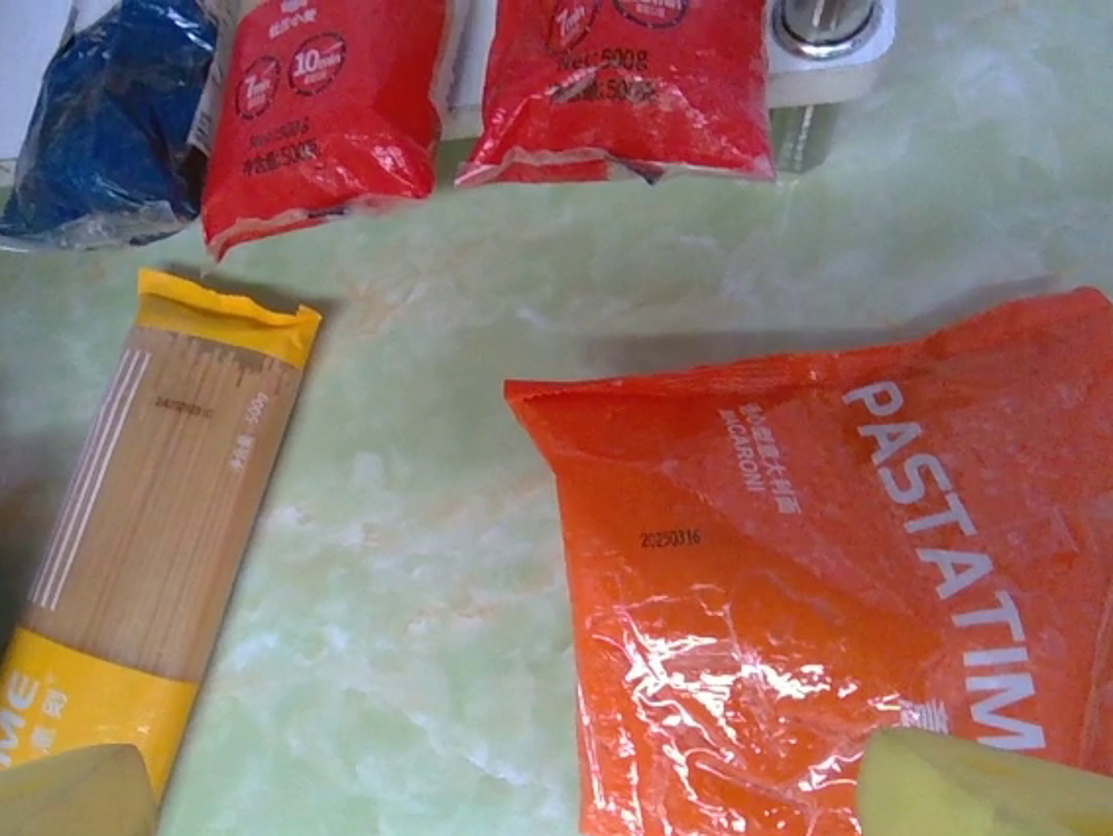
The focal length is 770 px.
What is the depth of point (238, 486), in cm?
29.6
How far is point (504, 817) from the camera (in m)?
0.262
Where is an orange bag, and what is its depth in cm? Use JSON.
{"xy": [826, 549], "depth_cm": 20.2}
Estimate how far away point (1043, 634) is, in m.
0.186
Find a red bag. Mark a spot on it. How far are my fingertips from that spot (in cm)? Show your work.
Where the fingertips would meet: at (503, 773), depth: about 9.3 cm
Red bag: at (604, 89), depth: about 20.6 cm
Ahead = object depth - fingertip depth = 20.6 - 9.3 = 11.3 cm
Right of the fingertips: about 2.9 cm
Down from the fingertips: about -14.0 cm
Straight-line distance = sqrt(ahead^2 + right^2 + down^2) = sqrt(11.3^2 + 2.9^2 + (-14.0)^2) = 18.2 cm
